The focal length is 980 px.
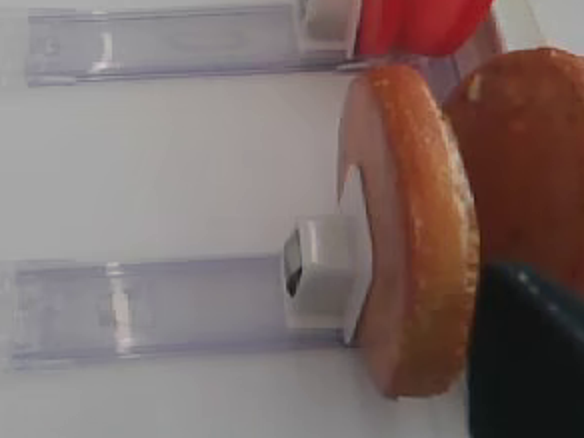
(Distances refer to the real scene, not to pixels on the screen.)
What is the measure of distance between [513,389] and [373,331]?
18.4cm

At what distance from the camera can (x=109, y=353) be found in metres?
0.329

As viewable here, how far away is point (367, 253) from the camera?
290mm

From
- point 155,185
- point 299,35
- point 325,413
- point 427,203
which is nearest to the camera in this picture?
point 427,203

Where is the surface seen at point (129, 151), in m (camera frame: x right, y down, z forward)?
(-0.061, -0.025, 0.365)

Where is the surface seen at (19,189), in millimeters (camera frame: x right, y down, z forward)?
(-100, -10, 354)

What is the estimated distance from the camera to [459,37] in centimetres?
35.2

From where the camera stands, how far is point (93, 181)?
0.358 meters

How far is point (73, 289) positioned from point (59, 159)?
53mm

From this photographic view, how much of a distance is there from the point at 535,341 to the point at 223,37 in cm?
30.7

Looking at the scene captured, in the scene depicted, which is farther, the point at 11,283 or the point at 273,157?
the point at 273,157

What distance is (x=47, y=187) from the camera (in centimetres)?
35.5

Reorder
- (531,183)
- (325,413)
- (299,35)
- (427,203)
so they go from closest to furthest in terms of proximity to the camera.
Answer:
(427,203) < (531,183) < (325,413) < (299,35)

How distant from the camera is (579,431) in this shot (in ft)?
0.320

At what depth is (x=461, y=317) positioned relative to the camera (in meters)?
0.260

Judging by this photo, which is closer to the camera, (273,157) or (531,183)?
(531,183)

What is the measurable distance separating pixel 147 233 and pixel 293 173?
5.9 centimetres

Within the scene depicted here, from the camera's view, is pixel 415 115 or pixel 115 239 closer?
pixel 415 115

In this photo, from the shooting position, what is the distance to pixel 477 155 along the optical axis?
31.2 cm

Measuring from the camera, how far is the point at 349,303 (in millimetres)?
316

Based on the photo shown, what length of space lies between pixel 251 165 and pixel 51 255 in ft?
0.264

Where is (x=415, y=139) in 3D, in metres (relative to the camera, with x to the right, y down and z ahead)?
(0.032, -0.021, 0.260)

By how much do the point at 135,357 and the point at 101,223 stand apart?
0.051m
